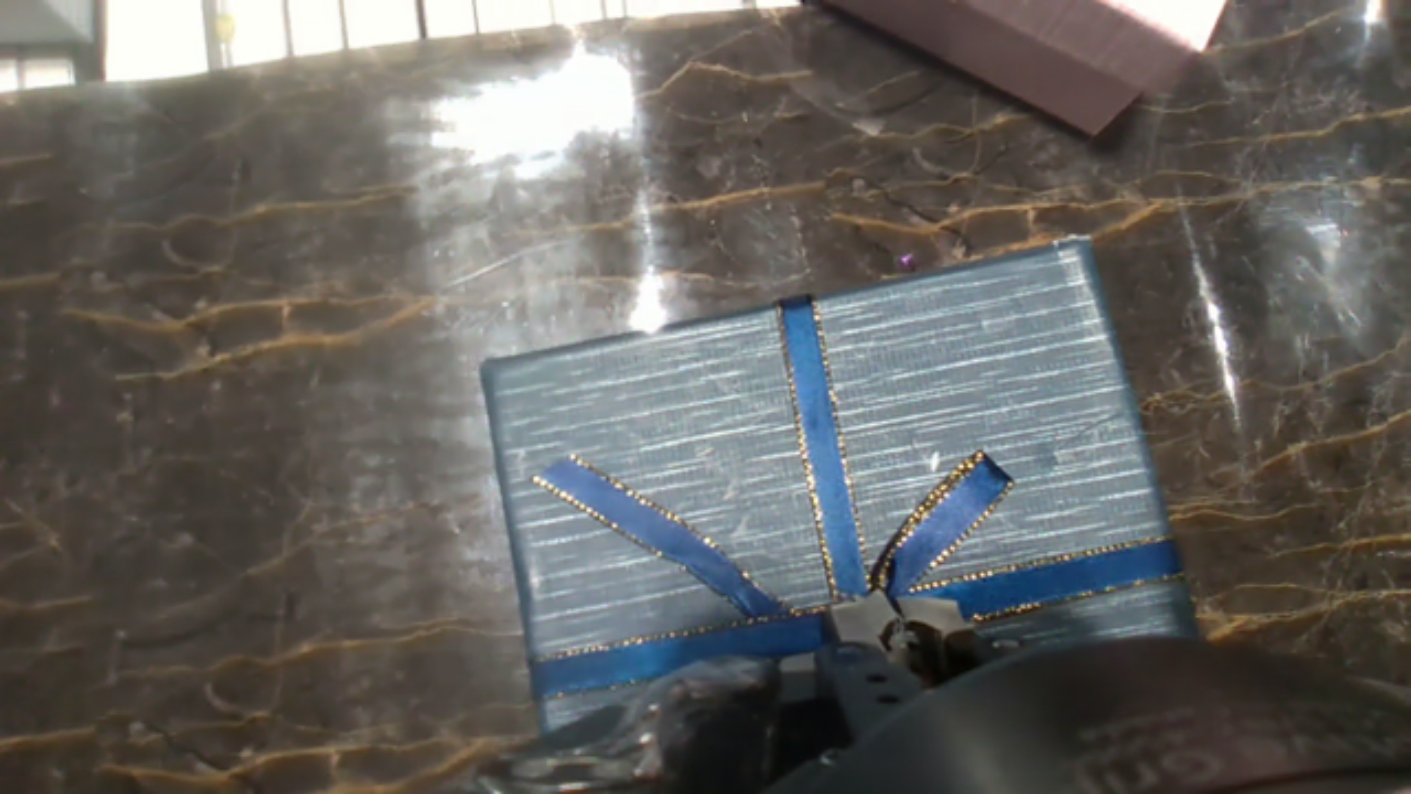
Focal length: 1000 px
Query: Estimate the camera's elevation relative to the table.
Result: It's 13.3 in up.
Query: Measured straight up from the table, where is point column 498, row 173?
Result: Its height is 0.0 in.
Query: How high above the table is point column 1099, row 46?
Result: It's 2.1 in up.
